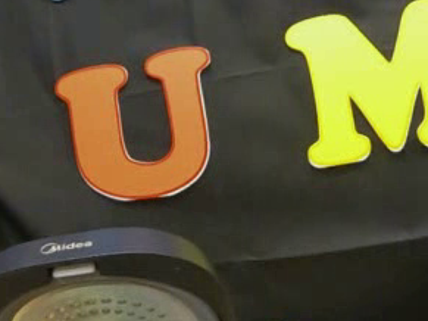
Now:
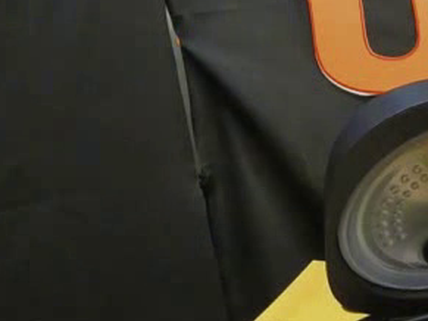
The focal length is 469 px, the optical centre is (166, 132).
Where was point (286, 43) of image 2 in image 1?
[49, 151]
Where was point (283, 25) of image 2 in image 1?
[46, 133]
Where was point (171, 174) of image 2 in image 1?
out of view
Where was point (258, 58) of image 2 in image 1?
[22, 163]
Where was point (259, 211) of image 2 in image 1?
hidden
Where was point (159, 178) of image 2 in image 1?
out of view
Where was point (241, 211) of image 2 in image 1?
hidden
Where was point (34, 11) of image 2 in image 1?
out of view
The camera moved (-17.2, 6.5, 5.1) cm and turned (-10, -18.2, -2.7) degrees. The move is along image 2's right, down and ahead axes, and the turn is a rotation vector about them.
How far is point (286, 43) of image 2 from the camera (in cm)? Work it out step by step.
In image 1: (49, 151)
Lens distortion: too large to triangulate
Estimated depth ~ 88.1 cm
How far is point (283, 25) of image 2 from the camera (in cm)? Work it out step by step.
In image 1: (46, 133)
Lens distortion: too large to triangulate
Estimated depth ~ 88.0 cm
